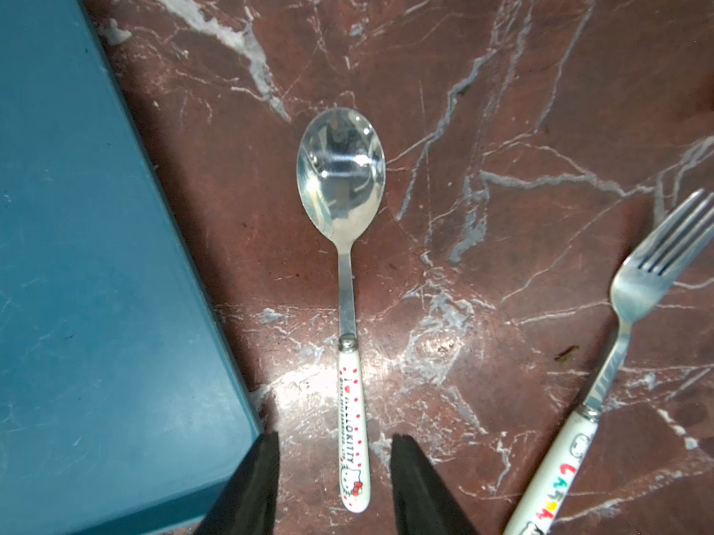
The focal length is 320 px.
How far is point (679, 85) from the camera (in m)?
0.128
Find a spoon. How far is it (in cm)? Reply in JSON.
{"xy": [341, 167], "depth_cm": 11.8}
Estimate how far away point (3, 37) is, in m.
0.132
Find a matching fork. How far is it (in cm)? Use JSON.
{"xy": [675, 241], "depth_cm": 13.3}
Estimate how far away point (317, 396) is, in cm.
16.2
